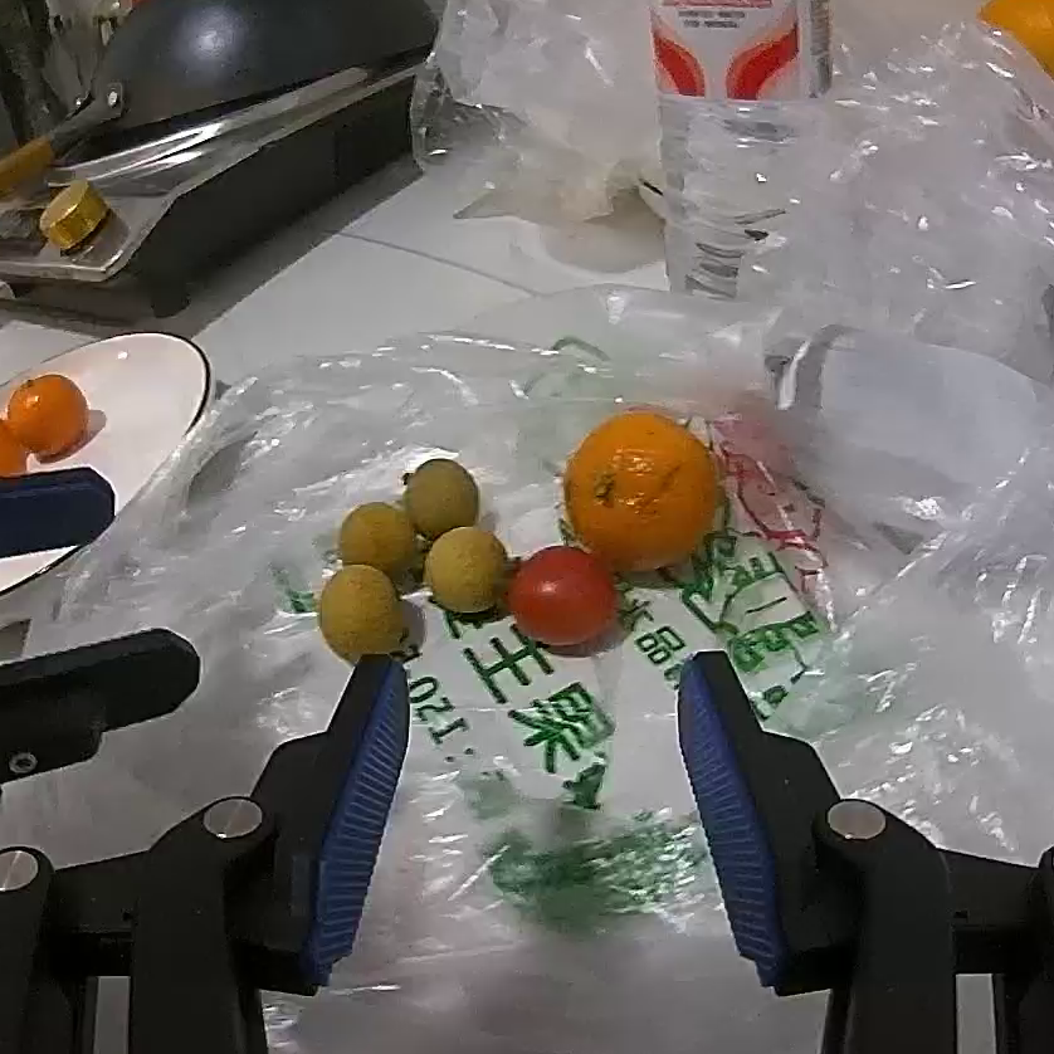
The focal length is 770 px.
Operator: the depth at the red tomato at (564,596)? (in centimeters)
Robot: 20.1
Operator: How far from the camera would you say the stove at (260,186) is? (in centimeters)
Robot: 43.1
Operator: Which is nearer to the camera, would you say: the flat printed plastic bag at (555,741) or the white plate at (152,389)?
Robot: flat printed plastic bag
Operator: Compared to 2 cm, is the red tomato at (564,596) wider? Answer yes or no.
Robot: Yes
